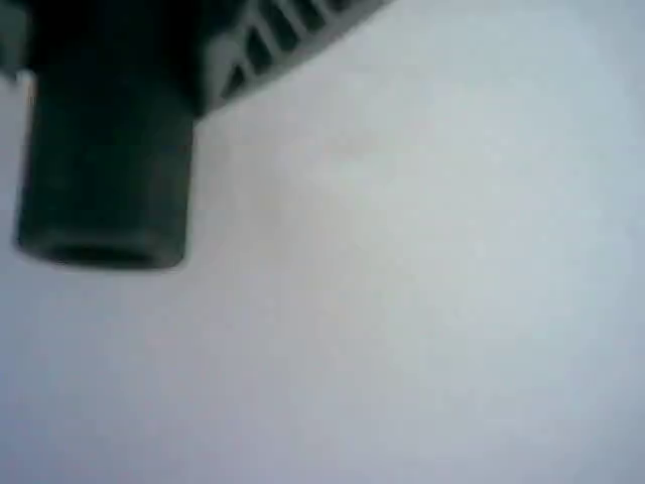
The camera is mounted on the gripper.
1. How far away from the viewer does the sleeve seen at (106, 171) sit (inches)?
About 3.0 inches
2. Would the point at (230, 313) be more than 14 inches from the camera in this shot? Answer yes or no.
No
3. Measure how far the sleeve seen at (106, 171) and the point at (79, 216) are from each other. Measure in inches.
About 0.3 inches
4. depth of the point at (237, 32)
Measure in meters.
About 0.076 meters
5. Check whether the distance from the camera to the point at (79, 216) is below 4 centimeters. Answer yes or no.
No
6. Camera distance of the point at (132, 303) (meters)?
About 0.139 meters
